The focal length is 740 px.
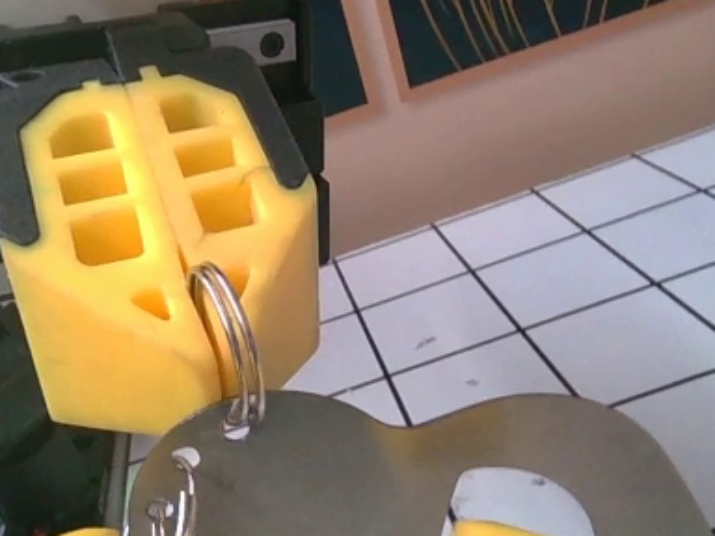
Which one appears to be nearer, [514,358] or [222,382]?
[222,382]

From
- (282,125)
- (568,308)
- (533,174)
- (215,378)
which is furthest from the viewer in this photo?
(533,174)

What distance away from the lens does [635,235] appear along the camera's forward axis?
1.998 feet

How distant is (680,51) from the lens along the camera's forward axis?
0.781m

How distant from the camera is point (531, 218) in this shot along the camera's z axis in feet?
2.227

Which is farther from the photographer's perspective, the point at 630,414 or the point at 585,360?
the point at 585,360

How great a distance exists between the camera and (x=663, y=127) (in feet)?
2.642

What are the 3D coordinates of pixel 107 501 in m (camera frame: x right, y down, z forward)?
(-0.170, 0.159, 0.478)

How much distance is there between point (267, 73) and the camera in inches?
6.87

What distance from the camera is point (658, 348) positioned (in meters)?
0.486

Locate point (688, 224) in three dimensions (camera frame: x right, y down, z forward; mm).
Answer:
(254, -33, 603)

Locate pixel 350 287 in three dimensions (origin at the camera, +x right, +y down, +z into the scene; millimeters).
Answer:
(-7, 18, 657)

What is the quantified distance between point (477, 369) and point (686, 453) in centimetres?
14.3

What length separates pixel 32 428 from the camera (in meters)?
0.421

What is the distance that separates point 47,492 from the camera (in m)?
0.445

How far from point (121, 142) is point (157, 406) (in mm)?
46

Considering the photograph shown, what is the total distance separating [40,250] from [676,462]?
1.258ft

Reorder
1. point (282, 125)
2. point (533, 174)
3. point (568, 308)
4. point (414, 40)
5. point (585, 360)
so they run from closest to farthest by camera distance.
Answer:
point (282, 125)
point (585, 360)
point (568, 308)
point (414, 40)
point (533, 174)

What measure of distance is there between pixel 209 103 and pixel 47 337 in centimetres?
5.1

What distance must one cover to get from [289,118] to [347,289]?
0.481 meters

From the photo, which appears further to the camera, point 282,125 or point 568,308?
point 568,308

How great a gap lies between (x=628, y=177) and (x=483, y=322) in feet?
0.785

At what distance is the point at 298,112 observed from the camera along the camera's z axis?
7.06 inches
